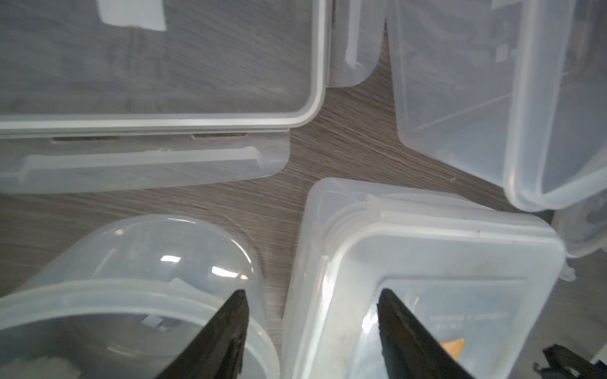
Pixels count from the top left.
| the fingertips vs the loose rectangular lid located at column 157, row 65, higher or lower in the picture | lower |
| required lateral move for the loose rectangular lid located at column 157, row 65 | left |
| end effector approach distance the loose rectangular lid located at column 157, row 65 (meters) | 0.067 |
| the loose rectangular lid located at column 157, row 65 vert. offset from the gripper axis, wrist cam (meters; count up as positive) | +0.090 |
